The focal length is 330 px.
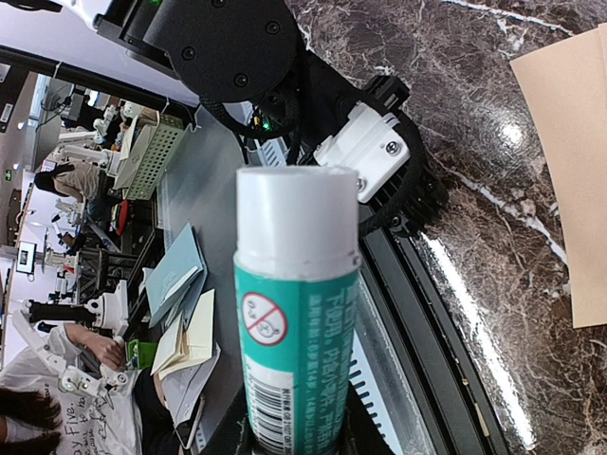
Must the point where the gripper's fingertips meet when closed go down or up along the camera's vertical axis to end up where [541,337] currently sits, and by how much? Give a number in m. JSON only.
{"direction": "down", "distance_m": 0.024}

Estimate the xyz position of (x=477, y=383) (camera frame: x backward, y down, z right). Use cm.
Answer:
(-19.8, 11.6, 13.7)

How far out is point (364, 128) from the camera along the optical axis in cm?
16.7

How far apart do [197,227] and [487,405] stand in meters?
0.538

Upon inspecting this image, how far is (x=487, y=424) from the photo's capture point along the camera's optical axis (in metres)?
0.182

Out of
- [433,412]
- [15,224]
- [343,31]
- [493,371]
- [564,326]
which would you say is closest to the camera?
[564,326]

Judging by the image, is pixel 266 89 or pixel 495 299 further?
pixel 495 299

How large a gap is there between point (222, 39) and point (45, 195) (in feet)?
13.316

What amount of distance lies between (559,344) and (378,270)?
174 mm

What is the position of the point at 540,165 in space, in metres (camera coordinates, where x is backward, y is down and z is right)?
(-0.192, -0.047, 0.183)

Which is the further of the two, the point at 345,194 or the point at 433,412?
the point at 433,412

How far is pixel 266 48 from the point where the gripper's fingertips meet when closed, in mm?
131

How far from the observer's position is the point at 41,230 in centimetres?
273.8

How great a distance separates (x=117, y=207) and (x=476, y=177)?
10.361 feet

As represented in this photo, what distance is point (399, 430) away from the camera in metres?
0.233

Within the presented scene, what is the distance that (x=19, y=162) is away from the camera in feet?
10.349

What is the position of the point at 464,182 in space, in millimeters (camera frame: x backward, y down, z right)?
(-240, -37, 138)

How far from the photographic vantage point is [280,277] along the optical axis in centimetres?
4.9

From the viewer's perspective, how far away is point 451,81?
258mm

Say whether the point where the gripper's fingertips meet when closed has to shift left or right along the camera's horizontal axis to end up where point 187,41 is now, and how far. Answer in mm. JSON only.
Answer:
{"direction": "left", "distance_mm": 46}

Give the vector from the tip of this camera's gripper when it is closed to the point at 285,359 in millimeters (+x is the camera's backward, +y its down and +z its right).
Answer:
(41, -30, -2)

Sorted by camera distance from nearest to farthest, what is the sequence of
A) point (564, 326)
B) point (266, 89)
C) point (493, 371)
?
point (266, 89) < point (564, 326) < point (493, 371)

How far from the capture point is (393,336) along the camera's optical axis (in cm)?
26.3

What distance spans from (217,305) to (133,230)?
3.089m

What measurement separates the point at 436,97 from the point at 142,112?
0.694 meters

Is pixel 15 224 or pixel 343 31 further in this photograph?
pixel 15 224

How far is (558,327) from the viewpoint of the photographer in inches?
6.43
